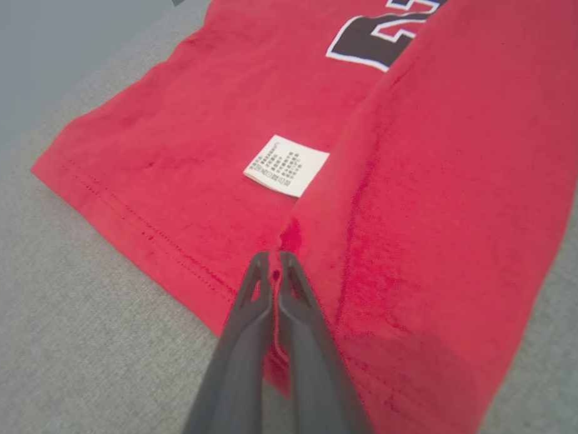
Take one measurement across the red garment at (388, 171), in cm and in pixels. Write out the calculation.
Actual size ~ 21.5 cm
Edge pixels: (148, 72), (559, 242)
Apparent size = sqrt((559 - 148)**2 + (242 - 72)**2) = 445 px
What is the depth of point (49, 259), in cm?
14.7
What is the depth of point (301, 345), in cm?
7.0
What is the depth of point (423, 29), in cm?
14.6
